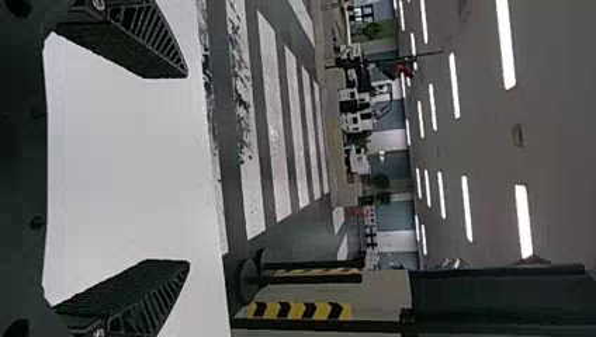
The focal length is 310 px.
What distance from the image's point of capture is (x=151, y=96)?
0.467 meters

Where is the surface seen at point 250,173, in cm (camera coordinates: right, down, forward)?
(-45.3, 5.5, 267.2)

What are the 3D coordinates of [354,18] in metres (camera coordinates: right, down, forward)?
(2.308, -6.584, 13.473)

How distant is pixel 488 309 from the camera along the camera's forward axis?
1.290 meters

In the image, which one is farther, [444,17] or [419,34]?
[419,34]

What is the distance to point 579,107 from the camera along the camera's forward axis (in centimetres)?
245.3

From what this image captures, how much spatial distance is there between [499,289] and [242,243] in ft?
5.614

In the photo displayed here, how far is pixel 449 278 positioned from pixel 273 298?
148.6 centimetres

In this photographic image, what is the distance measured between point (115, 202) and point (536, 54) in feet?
12.605

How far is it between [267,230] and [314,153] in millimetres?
2618

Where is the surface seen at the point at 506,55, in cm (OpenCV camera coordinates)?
(242.4, -133.1, 359.7)

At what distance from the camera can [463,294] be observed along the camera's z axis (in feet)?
4.385

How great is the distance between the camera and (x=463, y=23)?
17.018ft

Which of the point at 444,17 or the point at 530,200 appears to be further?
the point at 444,17

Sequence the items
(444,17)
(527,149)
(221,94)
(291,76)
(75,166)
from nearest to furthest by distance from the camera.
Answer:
(75,166)
(221,94)
(527,149)
(291,76)
(444,17)

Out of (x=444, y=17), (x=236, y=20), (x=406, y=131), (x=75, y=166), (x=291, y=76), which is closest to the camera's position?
(x=75, y=166)

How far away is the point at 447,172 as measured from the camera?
734.6 centimetres

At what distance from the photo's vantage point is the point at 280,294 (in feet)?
8.153

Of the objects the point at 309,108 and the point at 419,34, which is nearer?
the point at 309,108

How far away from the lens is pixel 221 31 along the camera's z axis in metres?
2.365

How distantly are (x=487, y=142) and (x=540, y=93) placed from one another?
166.5 centimetres

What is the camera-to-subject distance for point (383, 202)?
46.452 feet

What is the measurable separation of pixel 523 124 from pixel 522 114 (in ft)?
0.390
